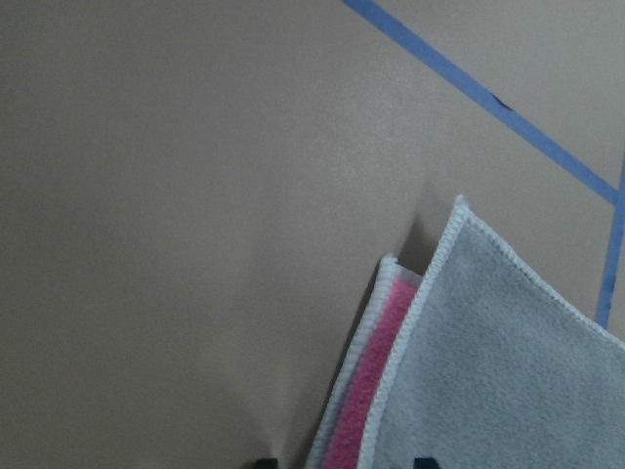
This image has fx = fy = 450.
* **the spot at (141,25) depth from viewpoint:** 6 inches
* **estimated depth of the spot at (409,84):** 8 inches
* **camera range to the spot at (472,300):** 7 inches
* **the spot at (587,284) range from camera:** 9 inches
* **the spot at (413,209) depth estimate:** 7 inches
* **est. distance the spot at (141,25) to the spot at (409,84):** 4 inches
